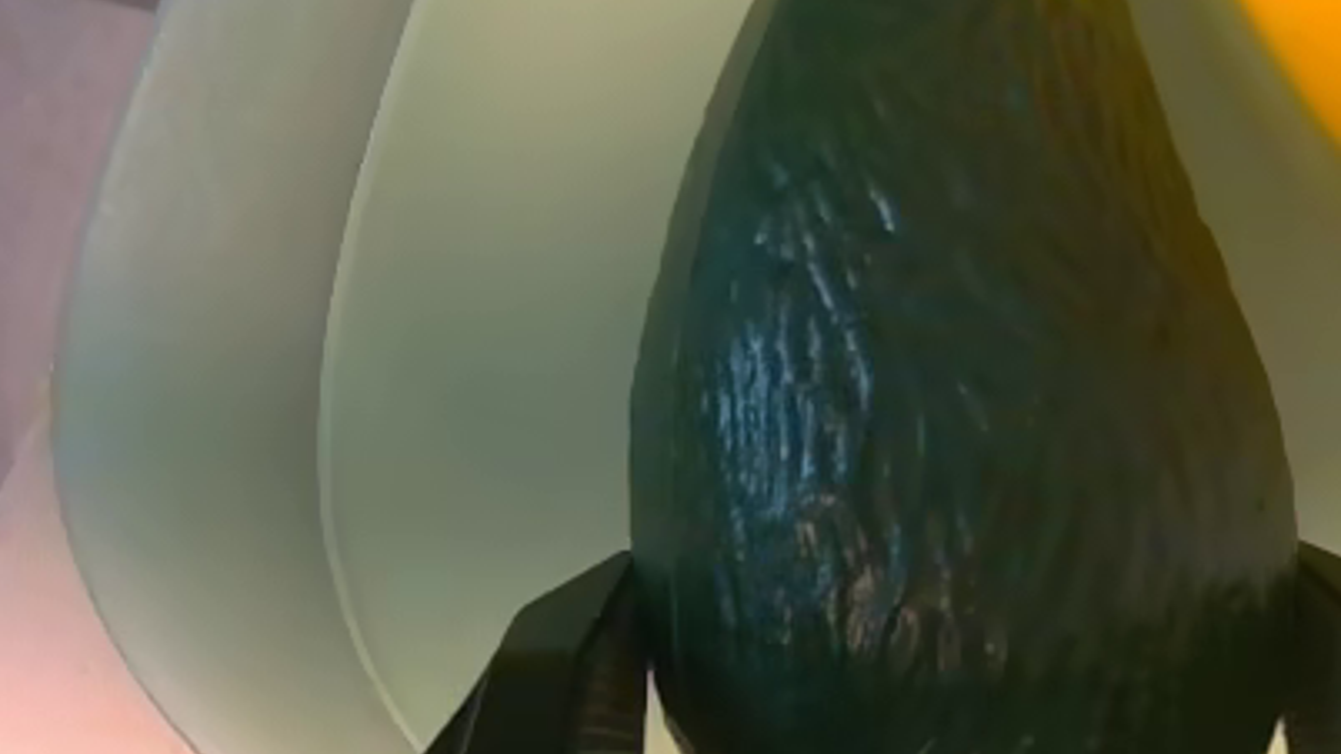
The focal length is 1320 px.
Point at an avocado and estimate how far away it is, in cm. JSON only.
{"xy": [959, 412], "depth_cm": 9.6}
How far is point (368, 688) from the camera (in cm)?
16.3
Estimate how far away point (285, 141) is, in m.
0.136
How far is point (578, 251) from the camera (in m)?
0.139
